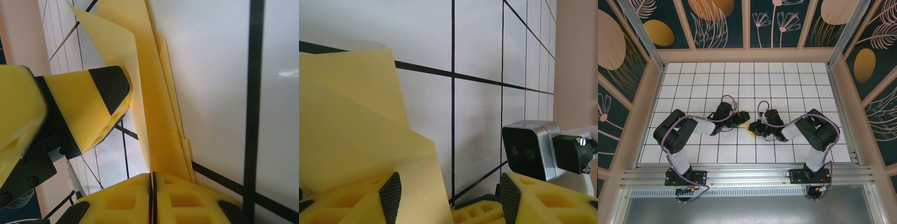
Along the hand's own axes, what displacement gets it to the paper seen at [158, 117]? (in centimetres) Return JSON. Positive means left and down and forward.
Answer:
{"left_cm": -0.3, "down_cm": -3.1, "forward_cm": 1.1}
